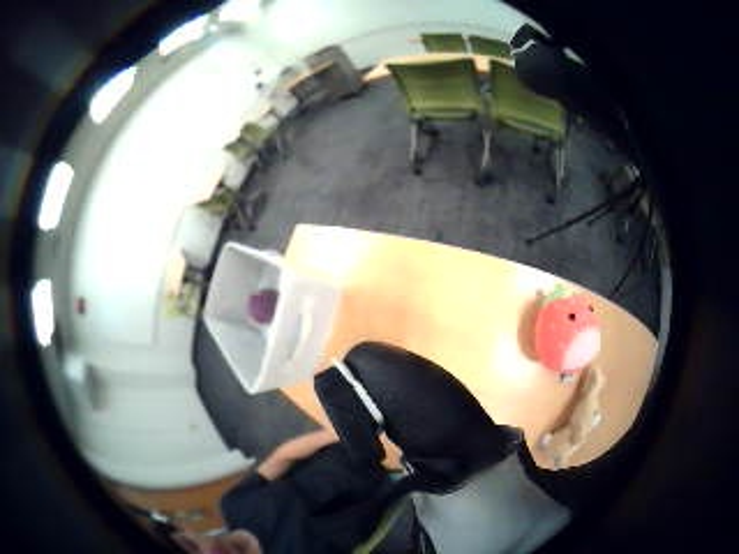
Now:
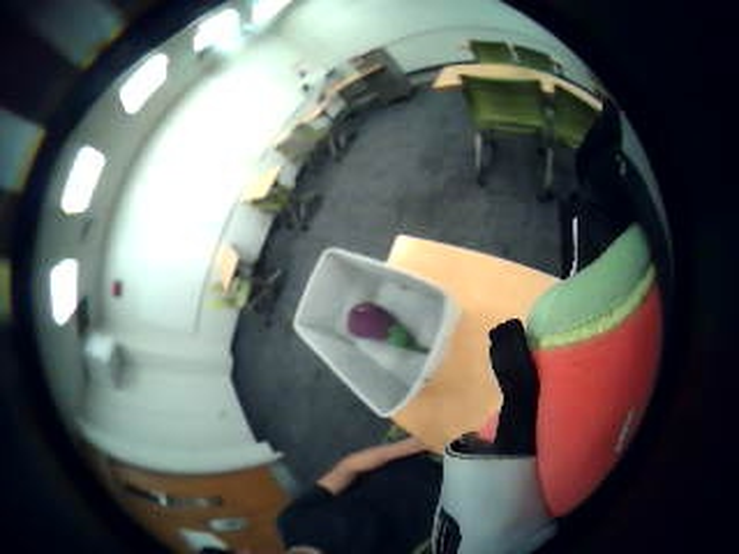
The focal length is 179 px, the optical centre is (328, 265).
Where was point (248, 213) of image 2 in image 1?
[195, 216]
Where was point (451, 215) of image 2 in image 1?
[387, 205]
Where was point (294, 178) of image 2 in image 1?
[242, 179]
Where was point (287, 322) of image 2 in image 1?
hidden
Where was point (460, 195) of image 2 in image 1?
[397, 185]
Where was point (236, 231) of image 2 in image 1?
[185, 236]
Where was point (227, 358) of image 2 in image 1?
[189, 369]
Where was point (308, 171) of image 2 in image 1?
[258, 171]
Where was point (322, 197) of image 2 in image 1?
[267, 196]
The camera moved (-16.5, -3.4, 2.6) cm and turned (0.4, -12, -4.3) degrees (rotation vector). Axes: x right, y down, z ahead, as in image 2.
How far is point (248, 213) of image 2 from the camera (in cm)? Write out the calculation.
Match in image 1: (195, 216)
Lens distortion: too large to triangulate
Depth by eye: about 265.8 cm
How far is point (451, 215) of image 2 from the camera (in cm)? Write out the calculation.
Match in image 1: (387, 205)
Lens distortion: too large to triangulate
Depth by eye: about 111.3 cm
